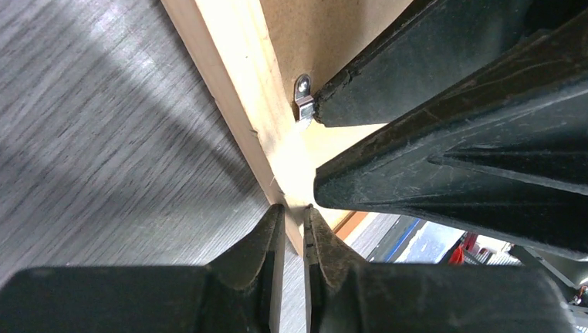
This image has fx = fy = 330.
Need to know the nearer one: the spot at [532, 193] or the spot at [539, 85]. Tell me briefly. The spot at [539, 85], it seems.
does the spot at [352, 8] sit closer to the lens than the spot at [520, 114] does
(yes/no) no
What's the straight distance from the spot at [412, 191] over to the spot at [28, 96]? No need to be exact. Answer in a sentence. It comes to 4 in.
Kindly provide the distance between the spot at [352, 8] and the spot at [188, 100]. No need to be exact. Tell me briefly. 3 in
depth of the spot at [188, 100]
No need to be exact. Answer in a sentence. I'd say 4 in.
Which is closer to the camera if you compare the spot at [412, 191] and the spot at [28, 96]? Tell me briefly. Closer: the spot at [28, 96]
